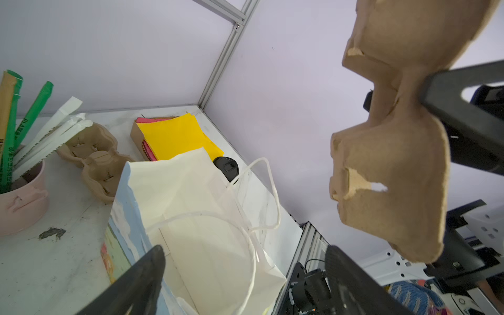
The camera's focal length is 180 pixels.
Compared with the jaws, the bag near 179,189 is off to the left.
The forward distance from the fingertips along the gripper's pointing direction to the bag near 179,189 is 208 mm.
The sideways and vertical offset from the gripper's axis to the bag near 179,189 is 123 mm left and 114 mm down.
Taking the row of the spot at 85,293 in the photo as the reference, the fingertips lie above it.
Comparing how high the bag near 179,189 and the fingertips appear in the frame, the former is higher.
